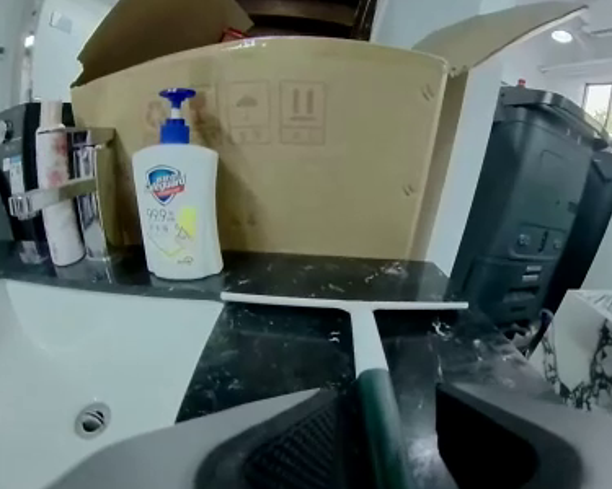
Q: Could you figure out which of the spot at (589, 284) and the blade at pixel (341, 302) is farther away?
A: It would be the spot at (589, 284).
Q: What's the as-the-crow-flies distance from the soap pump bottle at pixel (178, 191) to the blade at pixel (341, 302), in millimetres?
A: Somewhere around 199 millimetres.
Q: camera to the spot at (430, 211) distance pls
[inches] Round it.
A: Around 23 inches.
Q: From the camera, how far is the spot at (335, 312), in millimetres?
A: The depth is 238 millimetres.
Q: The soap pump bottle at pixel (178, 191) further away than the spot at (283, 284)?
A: no
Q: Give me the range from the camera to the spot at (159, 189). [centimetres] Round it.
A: I'd estimate 25 centimetres.
